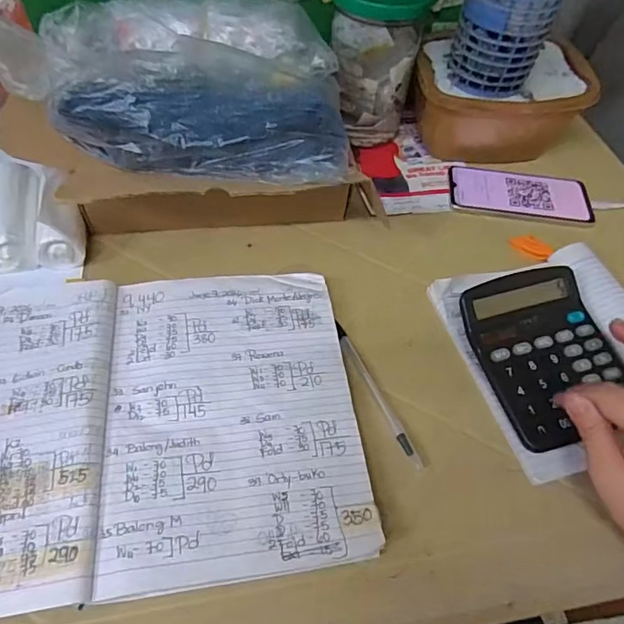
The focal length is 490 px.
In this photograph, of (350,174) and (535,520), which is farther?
(350,174)

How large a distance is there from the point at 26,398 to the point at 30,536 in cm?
10.1

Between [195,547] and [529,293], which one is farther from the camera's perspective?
[529,293]

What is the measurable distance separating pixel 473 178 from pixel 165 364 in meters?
0.41

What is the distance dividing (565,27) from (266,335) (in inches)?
56.29

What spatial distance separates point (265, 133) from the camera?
415 mm

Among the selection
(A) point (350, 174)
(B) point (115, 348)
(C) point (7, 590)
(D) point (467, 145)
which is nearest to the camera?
(C) point (7, 590)

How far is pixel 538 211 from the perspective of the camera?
55.0 cm

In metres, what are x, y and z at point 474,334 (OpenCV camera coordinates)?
(0.137, 0.019, 0.414)

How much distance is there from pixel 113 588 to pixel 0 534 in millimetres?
83

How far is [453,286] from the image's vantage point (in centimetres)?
45.4

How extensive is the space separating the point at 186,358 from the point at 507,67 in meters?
0.43

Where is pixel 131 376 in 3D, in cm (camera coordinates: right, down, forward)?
(-14.2, 5.0, 38.1)

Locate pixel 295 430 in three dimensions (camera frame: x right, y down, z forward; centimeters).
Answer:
(-1.3, 8.9, 36.6)

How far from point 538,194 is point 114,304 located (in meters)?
0.47

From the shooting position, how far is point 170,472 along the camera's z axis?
337mm

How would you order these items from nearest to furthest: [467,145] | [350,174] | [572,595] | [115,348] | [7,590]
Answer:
[7,590] → [572,595] → [115,348] → [350,174] → [467,145]

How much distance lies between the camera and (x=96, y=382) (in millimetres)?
368

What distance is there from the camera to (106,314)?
1.331 ft

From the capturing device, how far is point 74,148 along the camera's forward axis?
44.3 cm

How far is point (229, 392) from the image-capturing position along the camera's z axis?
38.2 cm

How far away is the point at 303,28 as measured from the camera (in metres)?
0.46
